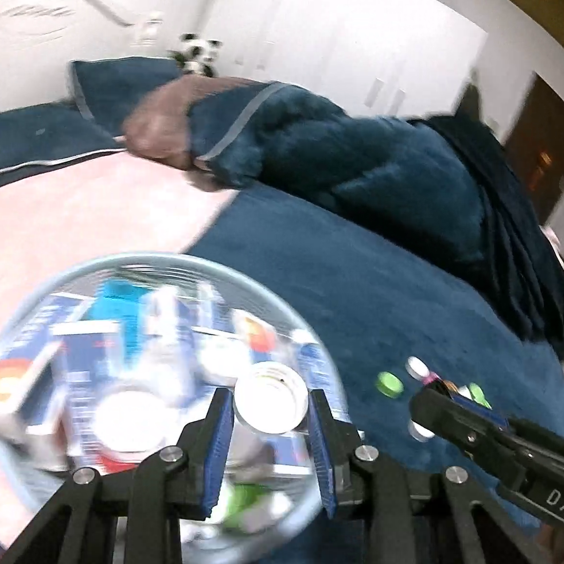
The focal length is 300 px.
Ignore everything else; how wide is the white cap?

approx. 2.9 cm

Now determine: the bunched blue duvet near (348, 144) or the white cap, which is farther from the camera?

the bunched blue duvet

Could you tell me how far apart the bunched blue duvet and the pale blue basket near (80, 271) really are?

approx. 68.9 cm

